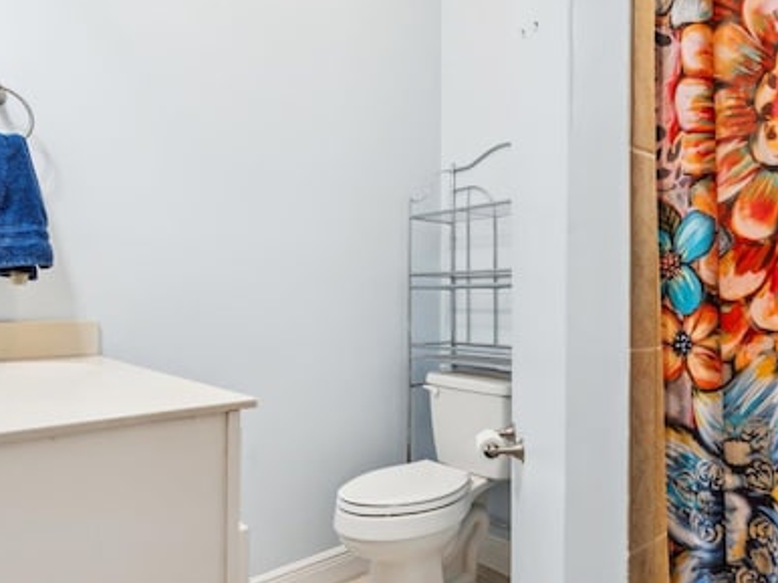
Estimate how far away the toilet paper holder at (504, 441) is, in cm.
101.5
